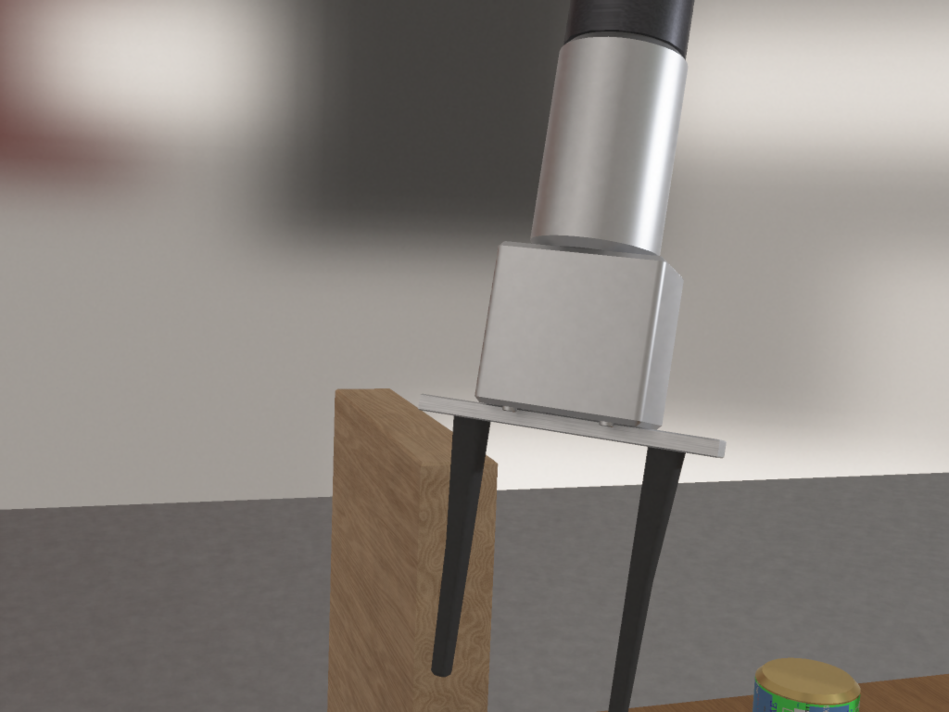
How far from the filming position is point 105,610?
349.2cm

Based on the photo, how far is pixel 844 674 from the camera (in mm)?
715

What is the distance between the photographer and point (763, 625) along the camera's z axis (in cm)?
359.2

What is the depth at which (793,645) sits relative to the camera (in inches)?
134.80

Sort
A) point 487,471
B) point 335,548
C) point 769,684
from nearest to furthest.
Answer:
point 769,684, point 487,471, point 335,548

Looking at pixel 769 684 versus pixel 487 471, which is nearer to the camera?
pixel 769 684

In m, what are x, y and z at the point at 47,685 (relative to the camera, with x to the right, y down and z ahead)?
(-1.150, 0.888, 2.930)

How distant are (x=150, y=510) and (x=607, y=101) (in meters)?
4.609

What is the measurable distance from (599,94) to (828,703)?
47.5cm

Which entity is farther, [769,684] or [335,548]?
[335,548]

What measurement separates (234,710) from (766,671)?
2.373 m

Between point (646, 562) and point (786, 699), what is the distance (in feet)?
1.269

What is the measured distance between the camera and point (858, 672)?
10.605 ft

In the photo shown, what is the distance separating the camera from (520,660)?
10.574 ft

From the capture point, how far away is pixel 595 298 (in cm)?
35.8

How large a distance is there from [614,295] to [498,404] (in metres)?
0.054

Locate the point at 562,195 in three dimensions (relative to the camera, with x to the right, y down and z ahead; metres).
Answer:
(0.029, -0.054, 0.364)

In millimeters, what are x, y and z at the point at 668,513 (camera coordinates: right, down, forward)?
(65, 52, 361)

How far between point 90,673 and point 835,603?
2.480 metres

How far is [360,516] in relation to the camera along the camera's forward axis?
183.6cm

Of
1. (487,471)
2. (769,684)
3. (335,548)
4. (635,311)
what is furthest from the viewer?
(335,548)

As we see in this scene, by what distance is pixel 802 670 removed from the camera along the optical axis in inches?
28.29
